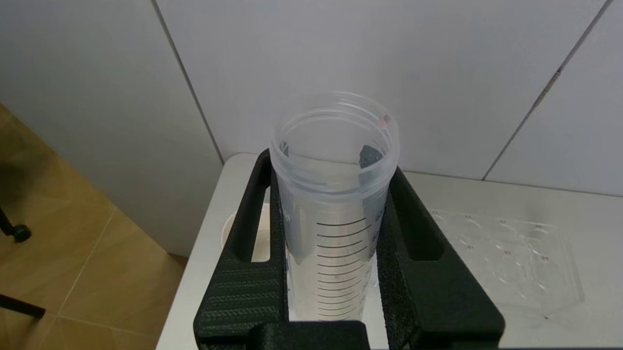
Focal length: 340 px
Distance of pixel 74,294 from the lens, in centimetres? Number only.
122.3

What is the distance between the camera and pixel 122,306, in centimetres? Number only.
118.7

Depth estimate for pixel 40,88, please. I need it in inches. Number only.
19.9

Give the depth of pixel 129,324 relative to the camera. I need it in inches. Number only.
45.3

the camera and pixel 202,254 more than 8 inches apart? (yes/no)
Yes.

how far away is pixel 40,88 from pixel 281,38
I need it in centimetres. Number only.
41.5

